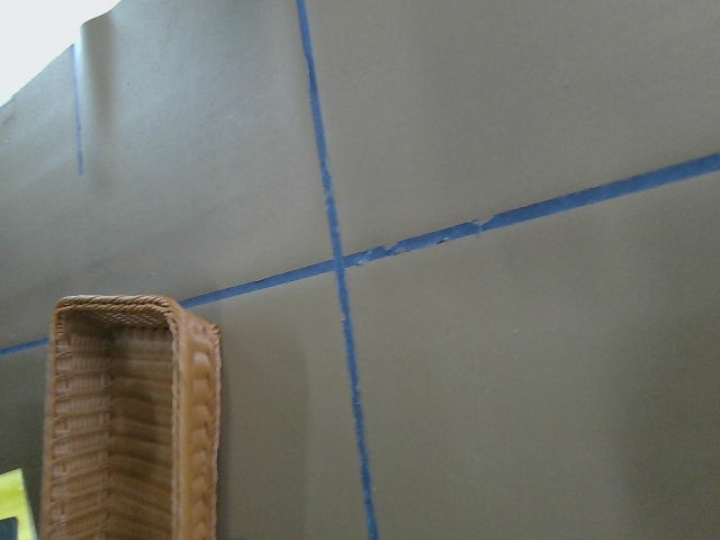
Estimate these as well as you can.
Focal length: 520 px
### Estimate depth: point (282, 417). [centimetres] Leave out the unit.
47.0

### Would you say point (97, 53) sits under 100 centimetres away from the camera? Return a boolean.
true

### Please identify which of point (91, 111) and point (687, 172) is nearest the camera.
point (687, 172)

